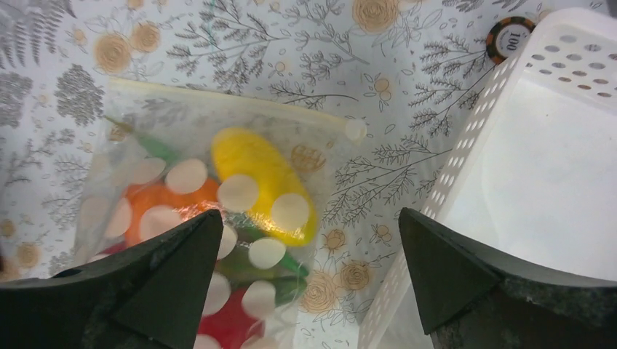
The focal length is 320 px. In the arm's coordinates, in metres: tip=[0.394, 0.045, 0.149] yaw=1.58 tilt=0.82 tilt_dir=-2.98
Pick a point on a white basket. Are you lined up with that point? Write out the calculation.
White basket: pixel (534, 153)
Where the gripper would land if lowered vertically: (337, 186)
Gap right in the picture ≈ 0.165 m
Gap up in the picture ≈ 0.029 m
Picture right, in the arm's axes = (cos(yaw), sin(yaw)) = (cos(1.58), sin(1.58)) = (-0.009, 1.000)
Picture up, in the arm's axes = (-sin(yaw), cos(yaw)) = (-1.000, -0.009)
Move = gap right × picture right + gap up × picture up = 0.165 × (-0.009, 1.000) + 0.029 × (-1.000, -0.009) = (-0.030, 0.165) m
New position = tip + move = (0.394, 0.045) + (-0.030, 0.165) = (0.364, 0.210) m
Distance to move = √((-0.030)² + 0.165²) = 0.168 m
Lined up (within 0.02 m)? 0.168 ≥ 0.02, so no
